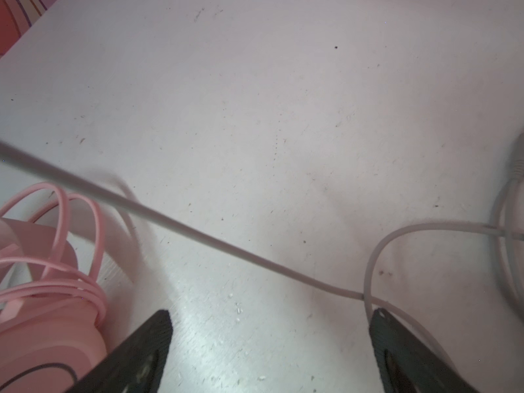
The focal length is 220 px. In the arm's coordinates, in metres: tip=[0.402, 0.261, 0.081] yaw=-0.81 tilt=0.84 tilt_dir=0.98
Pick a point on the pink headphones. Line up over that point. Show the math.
Pink headphones: at (20, 306)
Going straight down, the gripper lands at: (291, 305)
Offset right in the picture ≈ -0.152 m
Offset up in the picture ≈ 0.003 m
Picture right, in the arm's axes = (cos(yaw), sin(yaw)) = (cos(-0.81), sin(-0.81)) = (0.689, -0.724)
Picture up, in the arm's axes = (-sin(yaw), cos(yaw)) = (0.724, 0.689)
Move = offset right × picture right + offset up × picture up = -0.152 × (0.689, -0.724) + 0.003 × (0.724, 0.689) = (-0.103, 0.112) m
Goal = tip + move = (0.402, 0.261) + (-0.103, 0.112) = (0.299, 0.373) m
Length of the move = √((-0.103)² + 0.112²) = 0.152 m
Lined up before moving (within 0.02 m)? 0.152 ≥ 0.02, so no
